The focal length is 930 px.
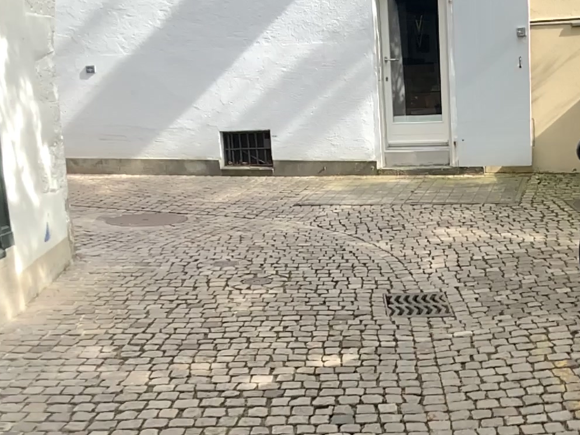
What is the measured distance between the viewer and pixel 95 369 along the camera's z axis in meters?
4.59

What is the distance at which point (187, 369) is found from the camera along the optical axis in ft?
14.9

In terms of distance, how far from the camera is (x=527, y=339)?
4.75m

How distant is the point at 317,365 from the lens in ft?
14.9

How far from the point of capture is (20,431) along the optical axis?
3.81m
